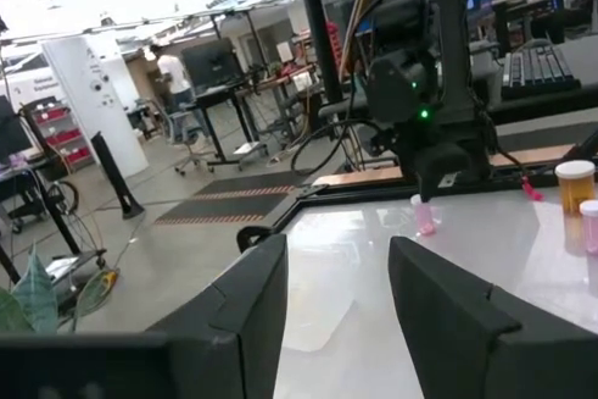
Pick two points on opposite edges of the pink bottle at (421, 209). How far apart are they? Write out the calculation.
Real size: about 7.1 cm
Opposite edges: (417, 194), (429, 235)
Size in pixels = sqrt((429 - 417)^2 + (235 - 194)^2) = 43 px
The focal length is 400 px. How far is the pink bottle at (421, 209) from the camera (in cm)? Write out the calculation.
Distance from the camera = focal length * real size / size in pixels = 400 * 7.1 / 43 = 66.0 cm
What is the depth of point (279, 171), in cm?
408.3
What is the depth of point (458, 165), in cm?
50.3
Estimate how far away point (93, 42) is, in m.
4.995
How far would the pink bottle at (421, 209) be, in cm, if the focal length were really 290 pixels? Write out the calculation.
Distance from the camera = focal length * real size / size in pixels = 290 * 7.1 / 43 = 47.9 cm
